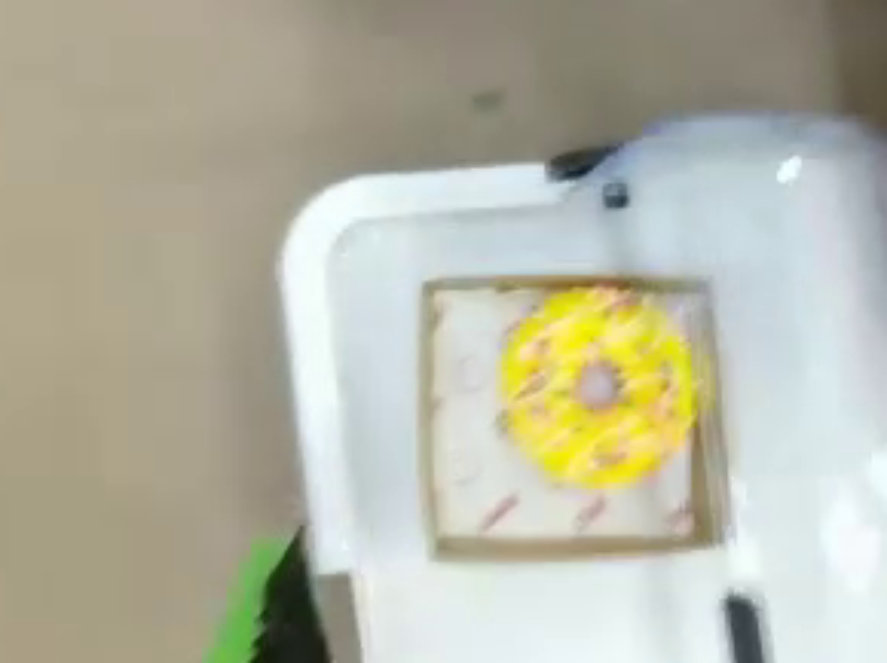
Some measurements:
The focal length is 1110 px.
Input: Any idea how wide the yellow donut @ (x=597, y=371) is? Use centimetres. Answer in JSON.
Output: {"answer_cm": 9.0}
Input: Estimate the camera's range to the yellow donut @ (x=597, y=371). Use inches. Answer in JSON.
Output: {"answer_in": 20.0}
